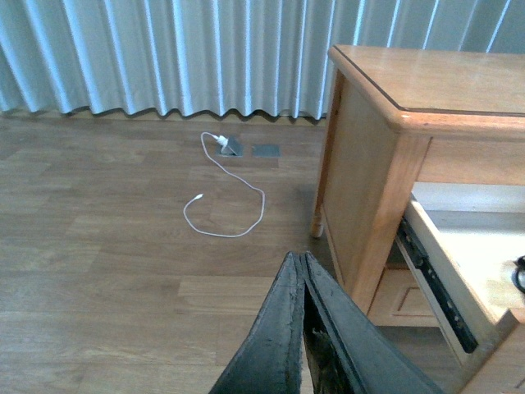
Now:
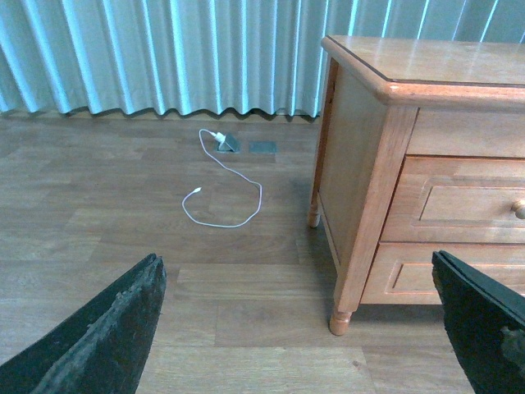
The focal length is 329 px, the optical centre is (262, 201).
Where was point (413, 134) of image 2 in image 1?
[425, 162]
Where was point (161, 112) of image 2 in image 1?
[163, 113]
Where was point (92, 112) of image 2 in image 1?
[93, 111]
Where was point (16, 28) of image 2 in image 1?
[17, 27]
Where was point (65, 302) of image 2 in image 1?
[63, 315]
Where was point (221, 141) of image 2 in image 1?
[224, 144]
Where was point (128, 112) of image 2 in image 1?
[129, 112]
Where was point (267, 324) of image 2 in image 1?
hidden
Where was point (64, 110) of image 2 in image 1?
[65, 110]
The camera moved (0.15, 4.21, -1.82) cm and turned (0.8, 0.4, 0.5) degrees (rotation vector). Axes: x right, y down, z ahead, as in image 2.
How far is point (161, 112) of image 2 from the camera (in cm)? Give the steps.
Same point in image 1: (163, 113)
Lens distortion: small
Corrected for the turn = (163, 113) rotated by (-0.8, -0.4, -0.5) degrees = (160, 119)
Parallax in y = 119 - 112 = 7 px, too small to triangulate
Depth ≈ 178.8 cm
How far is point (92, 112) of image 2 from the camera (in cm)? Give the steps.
Same point in image 1: (93, 111)
Lens distortion: small
Corrected for the turn = (93, 111) rotated by (-0.8, -0.4, -0.5) degrees = (90, 117)
Parallax in y = 117 - 112 = 5 px, too small to triangulate
Depth ≈ 175.6 cm
